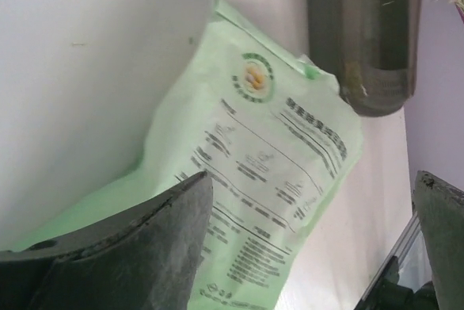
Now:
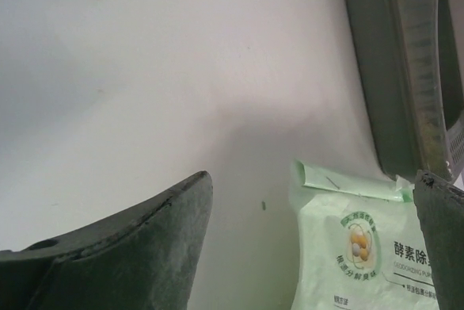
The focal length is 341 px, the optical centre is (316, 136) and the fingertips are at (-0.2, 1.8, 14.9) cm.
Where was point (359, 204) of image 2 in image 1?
[261, 52]
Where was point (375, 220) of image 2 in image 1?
[275, 72]
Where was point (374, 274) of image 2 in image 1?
[261, 102]
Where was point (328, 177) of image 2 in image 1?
[238, 18]
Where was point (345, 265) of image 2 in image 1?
[238, 85]
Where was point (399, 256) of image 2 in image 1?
[289, 107]
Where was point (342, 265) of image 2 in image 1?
[235, 84]
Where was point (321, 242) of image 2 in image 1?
[220, 56]
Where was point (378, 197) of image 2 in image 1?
[282, 58]
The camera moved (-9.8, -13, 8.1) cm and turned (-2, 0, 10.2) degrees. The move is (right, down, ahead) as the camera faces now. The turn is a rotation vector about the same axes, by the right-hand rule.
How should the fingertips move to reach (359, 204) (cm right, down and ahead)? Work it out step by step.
Same point in image 1: (261, 52)
Lens distortion: small
With the camera's turn undone = (261, 52) rotated by (2, 0, -10.2) degrees = (245, 51)
Parallax in y = 51 - 204 = -153 px
Pixels from centre = 51 - 136 = -85 px
Depth = (focal length * move down - pixels from centre * move ahead) / parallax = (341 * (-13) - (-85) * 8.1) / (-153) = (-4433 - (-688.5)) / (-153) = -3744.5 / (-153) = 24.5 cm
Right of the camera = (x - centre x) * depth / focal length = (359 - 316) * 24.5 / 341 = 3.1 cm
Down from the camera = (y - centre y) * depth / focal length = (204 - 136) * 24.5 / 341 = 4.9 cm
From the fingertips = (right, down, depth) - fingertips = (3.1, 4.9, 24.5) - (-0.2, 1.8, 14.9) = (3.3, 3.1, 9.6) cm
Between the fingers? no
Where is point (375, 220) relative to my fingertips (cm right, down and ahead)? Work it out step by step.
Same point in image 1: (275, 72)
Lens distortion: small
With the camera's turn undone = (275, 72) rotated by (2, 0, -10.2) degrees = (263, 68)
Parallax in y = 68 - 220 = -152 px
Pixels from centre = 68 - 136 = -68 px
Depth = (focal length * move down - pixels from centre * move ahead) / parallax = (341 * (-13) - (-68) * 8.1) / (-152) = (-4433 - (-550.8)) / (-152) = -3882.2 / (-152) = 25.5 cm
Right of the camera = (x - centre x) * depth / focal length = (375 - 316) * 25.5 / 341 = 4.4 cm
Down from the camera = (y - centre y) * depth / focal length = (220 - 136) * 25.5 / 341 = 6.3 cm
From the fingertips = (right, down, depth) - fingertips = (4.4, 6.3, 25.5) - (-0.2, 1.8, 14.9) = (4.6, 4.5, 10.6) cm
Between the fingers? no
